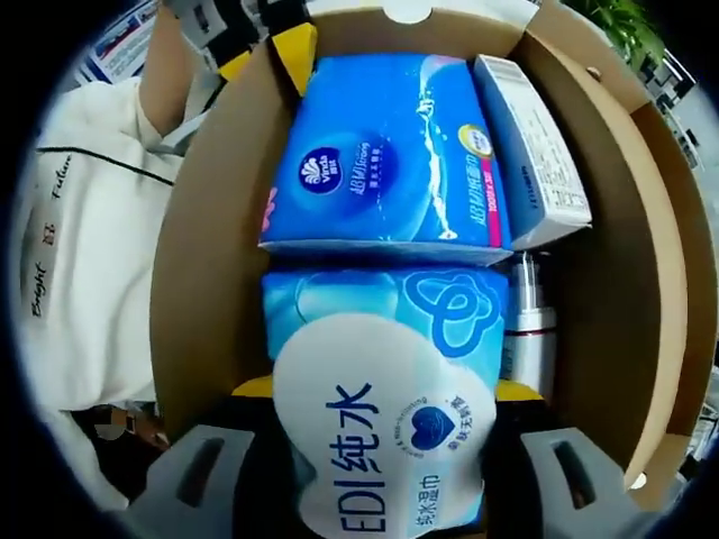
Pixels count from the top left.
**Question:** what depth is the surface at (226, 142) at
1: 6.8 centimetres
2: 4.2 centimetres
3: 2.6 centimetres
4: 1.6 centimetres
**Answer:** 1

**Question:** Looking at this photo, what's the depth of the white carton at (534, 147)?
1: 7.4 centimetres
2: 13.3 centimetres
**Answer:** 1

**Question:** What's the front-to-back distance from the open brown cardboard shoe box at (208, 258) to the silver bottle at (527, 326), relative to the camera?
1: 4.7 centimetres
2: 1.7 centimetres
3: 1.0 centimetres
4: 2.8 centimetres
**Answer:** 4

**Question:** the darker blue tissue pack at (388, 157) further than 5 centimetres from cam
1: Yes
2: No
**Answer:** 1

